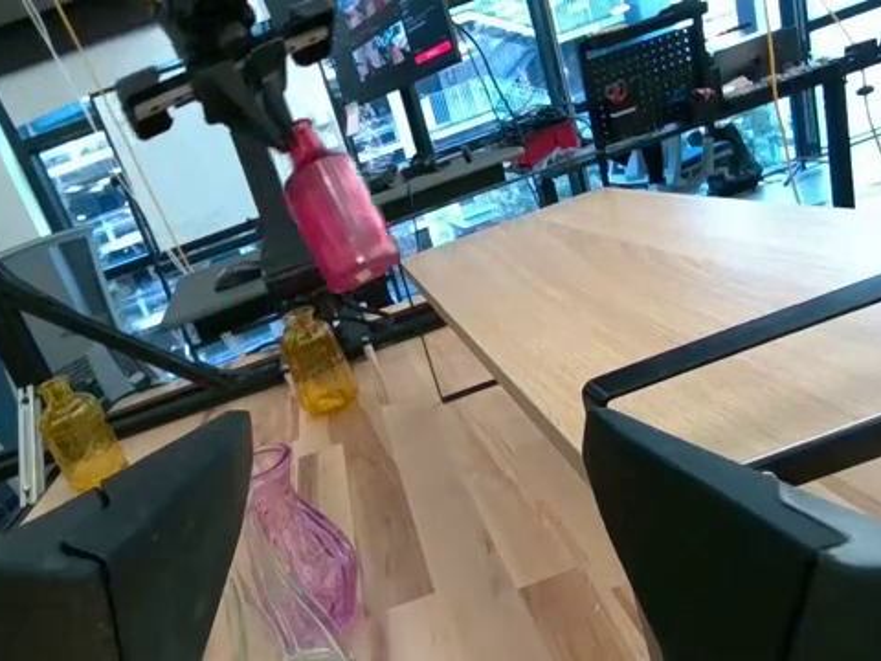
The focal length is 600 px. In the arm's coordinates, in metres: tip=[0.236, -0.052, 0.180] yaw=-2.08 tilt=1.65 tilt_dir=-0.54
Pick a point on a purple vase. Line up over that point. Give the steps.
Purple vase: pixel (309, 542)
Where the gripper would land: (495, 655)
Offset right in the picture ≈ -0.114 m
Offset up in the picture ≈ 0.274 m
Picture right, in the arm's axes = (cos(yaw), sin(yaw)) = (cos(-2.08), sin(-2.08)) = (-0.487, -0.873)
Picture up, in the arm's axes = (-sin(yaw), cos(yaw)) = (0.873, -0.487)
Move = offset right * picture right + offset up * picture up = -0.114 * (-0.487, -0.873) + 0.274 * (0.873, -0.487) = (0.295, -0.034) m
New position = tip + move = (0.236, -0.052) + (0.295, -0.034) = (0.531, -0.086) m
Distance to move = sqrt(0.295^2 + (-0.034)^2) = 0.297 m
Already lined up (within 0.02 m)? 0.297 >= 0.02, so no
